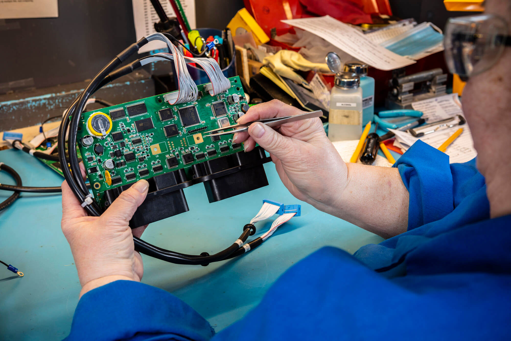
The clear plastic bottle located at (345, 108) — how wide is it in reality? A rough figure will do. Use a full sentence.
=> The physical width of the clear plastic bottle located at (345, 108) comes out to 5 cm.
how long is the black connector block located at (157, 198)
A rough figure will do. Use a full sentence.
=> The physical length of the black connector block located at (157, 198) comes to roughly 10 cm.
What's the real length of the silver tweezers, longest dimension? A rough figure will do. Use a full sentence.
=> Along its longest axis, the silver tweezers measures 13 cm.
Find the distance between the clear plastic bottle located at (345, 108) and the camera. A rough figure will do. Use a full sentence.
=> The camera is separated from the clear plastic bottle located at (345, 108) by 70 cm.
